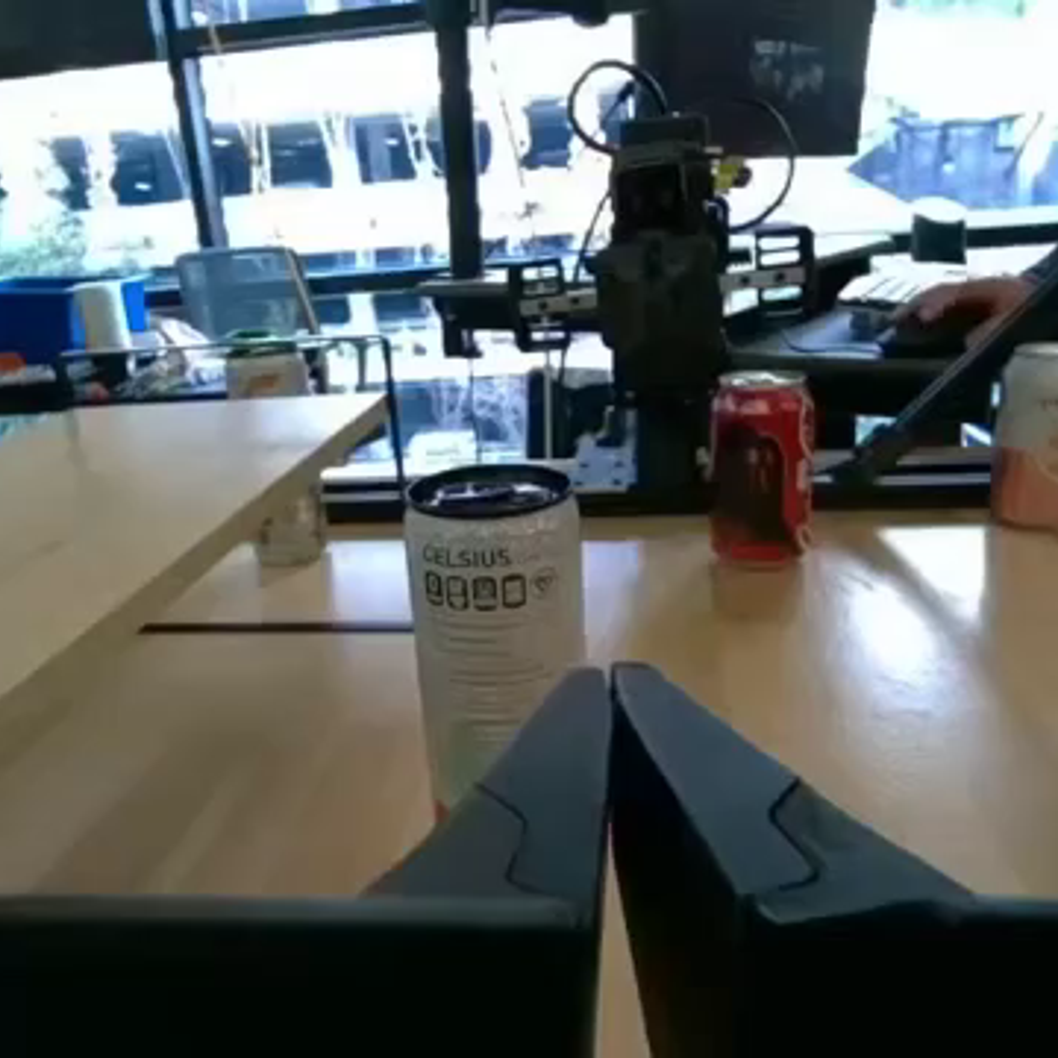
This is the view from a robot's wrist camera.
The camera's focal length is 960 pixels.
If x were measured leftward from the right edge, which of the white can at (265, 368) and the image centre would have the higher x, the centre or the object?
The object
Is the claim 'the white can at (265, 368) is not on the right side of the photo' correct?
Yes
